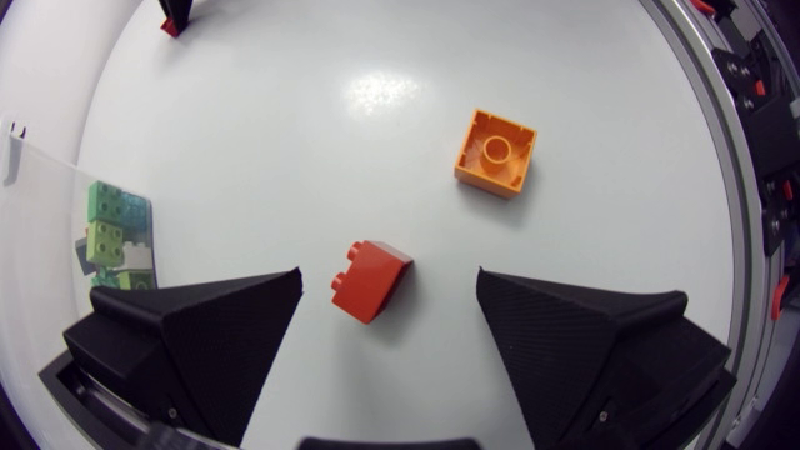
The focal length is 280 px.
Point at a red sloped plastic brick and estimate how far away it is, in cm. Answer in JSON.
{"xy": [373, 281], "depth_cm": 11.2}
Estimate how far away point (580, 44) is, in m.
0.14
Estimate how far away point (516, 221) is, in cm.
13.3
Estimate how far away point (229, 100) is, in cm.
18.8
